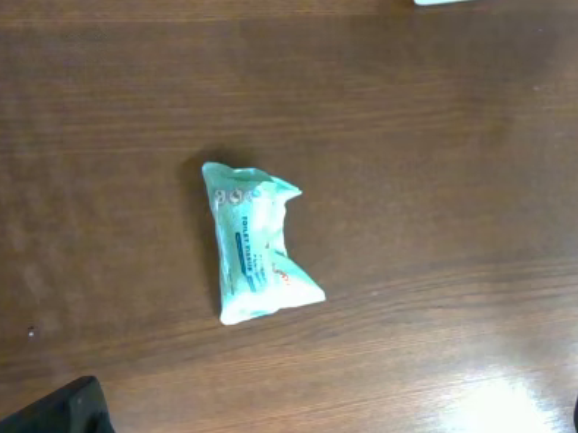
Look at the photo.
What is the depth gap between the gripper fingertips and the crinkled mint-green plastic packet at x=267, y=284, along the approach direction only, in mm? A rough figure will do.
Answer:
231
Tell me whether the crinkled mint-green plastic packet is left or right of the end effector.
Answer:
left
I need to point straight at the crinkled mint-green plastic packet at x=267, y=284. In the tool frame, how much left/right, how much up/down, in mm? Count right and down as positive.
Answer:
-58, 119
